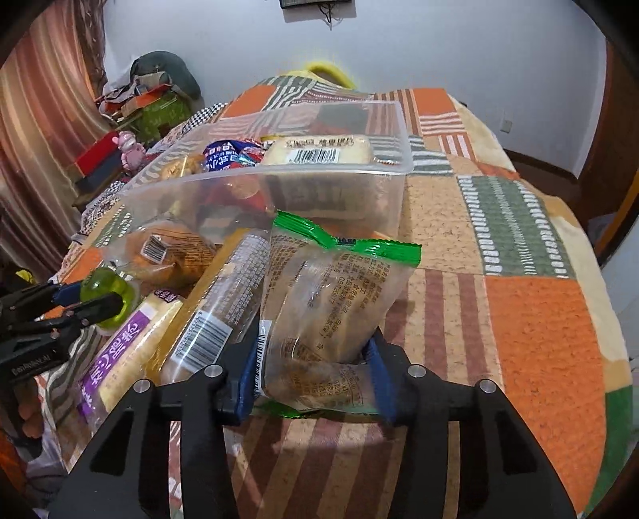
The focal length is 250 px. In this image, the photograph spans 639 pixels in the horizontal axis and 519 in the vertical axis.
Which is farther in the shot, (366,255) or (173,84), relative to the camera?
(173,84)

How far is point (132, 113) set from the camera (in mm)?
1017

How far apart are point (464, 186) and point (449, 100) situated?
1.536 ft

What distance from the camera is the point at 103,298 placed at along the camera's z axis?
0.128m

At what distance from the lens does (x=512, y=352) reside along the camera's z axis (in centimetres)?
9.9

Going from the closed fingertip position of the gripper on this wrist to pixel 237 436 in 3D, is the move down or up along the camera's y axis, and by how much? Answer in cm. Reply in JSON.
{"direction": "down", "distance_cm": 4.8}

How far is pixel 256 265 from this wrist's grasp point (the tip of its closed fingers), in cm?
5.0

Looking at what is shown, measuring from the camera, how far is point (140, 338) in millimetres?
122

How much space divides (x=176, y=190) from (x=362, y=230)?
0.140 m

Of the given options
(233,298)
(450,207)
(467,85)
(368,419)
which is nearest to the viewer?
(368,419)

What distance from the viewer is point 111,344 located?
11.9 centimetres

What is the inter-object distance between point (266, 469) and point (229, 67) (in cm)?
185.9

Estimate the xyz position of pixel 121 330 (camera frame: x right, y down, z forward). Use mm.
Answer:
(-132, 45, 128)

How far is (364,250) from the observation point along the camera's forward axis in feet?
0.349

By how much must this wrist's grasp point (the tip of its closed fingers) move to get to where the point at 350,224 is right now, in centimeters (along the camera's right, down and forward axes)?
(2.4, -6.2, 2.8)

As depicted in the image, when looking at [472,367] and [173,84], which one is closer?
[472,367]

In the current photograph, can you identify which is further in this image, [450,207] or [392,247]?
[450,207]

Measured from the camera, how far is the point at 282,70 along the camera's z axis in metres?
1.188

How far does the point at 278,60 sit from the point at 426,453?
1722 mm

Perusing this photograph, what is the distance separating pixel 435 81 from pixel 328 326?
165.3 centimetres

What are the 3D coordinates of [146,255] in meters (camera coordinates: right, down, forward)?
(-0.111, -0.006, 0.139)

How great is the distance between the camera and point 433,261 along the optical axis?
156 millimetres

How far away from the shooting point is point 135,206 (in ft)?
0.625

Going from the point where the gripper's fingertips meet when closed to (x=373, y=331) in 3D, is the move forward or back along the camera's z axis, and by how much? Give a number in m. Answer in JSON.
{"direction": "back", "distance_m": 0.029}

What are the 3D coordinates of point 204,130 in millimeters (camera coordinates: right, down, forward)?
(-144, -180, 273)

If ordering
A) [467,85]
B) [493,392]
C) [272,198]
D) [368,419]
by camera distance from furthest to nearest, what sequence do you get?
[467,85], [272,198], [368,419], [493,392]

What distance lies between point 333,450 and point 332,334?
0.184 ft
